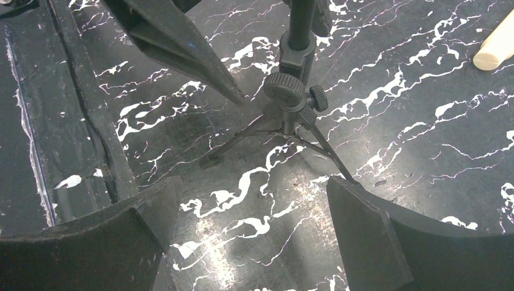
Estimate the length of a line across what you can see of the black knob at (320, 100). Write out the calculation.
Actual span ≈ 2.1 cm
Opposite edges: (315, 85), (323, 110)
Span in the image = √((323 − 315)² + (110 − 85)²) = 26 px
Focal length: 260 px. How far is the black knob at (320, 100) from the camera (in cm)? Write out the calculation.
Depth = focal length × actual span ÷ span in the image = 260 × 2.1 ÷ 26 = 21.0 cm
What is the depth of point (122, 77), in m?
0.33
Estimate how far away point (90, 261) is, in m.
0.07
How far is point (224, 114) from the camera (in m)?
0.30
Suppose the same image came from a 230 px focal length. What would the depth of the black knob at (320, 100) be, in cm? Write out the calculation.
Depth = focal length × actual span ÷ span in the image = 230 × 2.1 ÷ 26 = 18.6 cm
